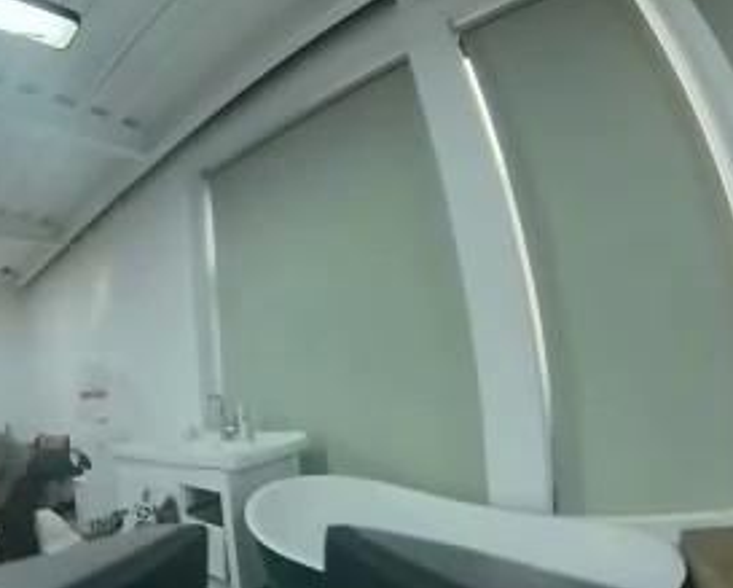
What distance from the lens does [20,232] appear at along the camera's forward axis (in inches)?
121.31

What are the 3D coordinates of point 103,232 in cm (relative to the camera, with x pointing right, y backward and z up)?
(-232.0, -312.8, 60.9)

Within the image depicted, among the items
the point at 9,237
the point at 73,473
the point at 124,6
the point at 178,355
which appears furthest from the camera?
the point at 9,237

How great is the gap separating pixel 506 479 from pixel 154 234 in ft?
8.560

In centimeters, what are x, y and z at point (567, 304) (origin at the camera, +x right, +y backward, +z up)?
(75.2, -151.8, -3.1)

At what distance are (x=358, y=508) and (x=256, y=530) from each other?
562 mm

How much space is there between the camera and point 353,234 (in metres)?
1.985

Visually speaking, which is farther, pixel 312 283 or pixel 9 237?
pixel 9 237

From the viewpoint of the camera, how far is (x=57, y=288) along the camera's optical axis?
366.7cm

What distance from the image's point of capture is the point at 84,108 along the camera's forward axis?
2.070m

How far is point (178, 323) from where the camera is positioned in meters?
2.380

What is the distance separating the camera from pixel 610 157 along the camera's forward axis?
147.9cm

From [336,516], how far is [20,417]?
16.692ft

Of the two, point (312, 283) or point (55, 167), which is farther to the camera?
point (55, 167)

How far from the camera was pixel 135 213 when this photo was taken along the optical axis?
9.292ft

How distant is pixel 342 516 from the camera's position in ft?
4.772

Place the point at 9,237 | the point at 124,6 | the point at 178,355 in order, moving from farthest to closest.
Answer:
the point at 9,237 → the point at 178,355 → the point at 124,6

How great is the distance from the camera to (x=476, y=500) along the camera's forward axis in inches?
60.80

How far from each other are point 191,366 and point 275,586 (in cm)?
158.6

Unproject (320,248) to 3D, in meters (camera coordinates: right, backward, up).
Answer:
(-0.226, -2.069, 0.234)

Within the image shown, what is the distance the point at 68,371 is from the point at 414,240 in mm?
3705

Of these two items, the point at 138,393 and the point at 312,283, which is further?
the point at 138,393

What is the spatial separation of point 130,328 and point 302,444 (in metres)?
1.799
